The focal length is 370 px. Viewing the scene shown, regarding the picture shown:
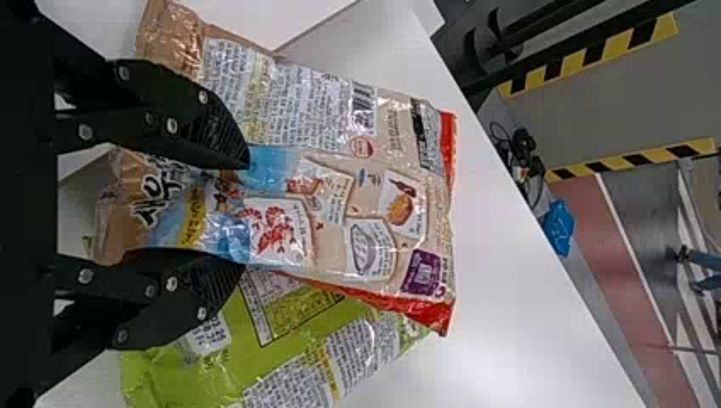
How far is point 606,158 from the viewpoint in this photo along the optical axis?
79.69 inches

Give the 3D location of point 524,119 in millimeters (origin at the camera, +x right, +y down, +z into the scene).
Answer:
(932, -487, 2169)

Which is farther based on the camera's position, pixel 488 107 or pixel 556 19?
pixel 488 107

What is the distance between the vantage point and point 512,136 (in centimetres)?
215.3

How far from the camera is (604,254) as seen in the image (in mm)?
2755

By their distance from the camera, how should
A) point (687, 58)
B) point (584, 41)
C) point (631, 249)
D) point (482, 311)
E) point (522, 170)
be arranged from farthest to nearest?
1. point (631, 249)
2. point (522, 170)
3. point (687, 58)
4. point (584, 41)
5. point (482, 311)

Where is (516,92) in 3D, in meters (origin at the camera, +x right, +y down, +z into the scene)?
(0.849, -0.623, 2.086)

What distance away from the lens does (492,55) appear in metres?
2.047

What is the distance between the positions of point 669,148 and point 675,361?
2.935m

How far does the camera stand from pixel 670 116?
1743mm

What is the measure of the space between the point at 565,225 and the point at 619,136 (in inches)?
23.48

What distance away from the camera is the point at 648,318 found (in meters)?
3.276

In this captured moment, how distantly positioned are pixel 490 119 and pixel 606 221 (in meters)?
1.370

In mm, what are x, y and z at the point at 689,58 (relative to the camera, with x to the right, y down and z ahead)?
(1406, -627, 1596)

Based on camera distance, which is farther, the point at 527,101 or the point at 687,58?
the point at 527,101

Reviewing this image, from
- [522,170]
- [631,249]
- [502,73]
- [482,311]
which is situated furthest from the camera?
[631,249]

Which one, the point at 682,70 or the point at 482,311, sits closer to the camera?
the point at 482,311

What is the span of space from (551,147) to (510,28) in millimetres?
781

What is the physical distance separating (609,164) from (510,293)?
6.390 feet

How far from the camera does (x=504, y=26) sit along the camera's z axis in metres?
2.320

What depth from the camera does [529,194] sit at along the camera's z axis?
2097 millimetres

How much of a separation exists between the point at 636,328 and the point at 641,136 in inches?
80.29

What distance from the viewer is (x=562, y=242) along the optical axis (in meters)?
2.209
